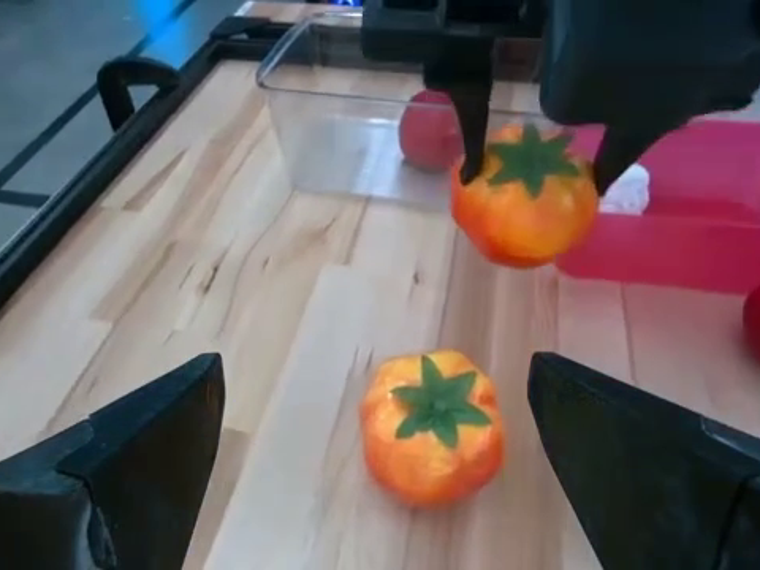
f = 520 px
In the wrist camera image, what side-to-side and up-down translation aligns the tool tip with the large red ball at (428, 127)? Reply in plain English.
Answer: Needs 2.4 in right and 1.6 in up to point at the large red ball at (428, 127).
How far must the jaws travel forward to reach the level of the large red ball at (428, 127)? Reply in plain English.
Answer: Looks like 11.7 in.
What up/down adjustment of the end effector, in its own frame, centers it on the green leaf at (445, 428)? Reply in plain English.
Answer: For the arm to point straight at the green leaf at (445, 428), its up/down shift in the end effector's frame is 3.4 in down.
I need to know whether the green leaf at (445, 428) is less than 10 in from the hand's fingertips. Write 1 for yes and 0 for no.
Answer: 1
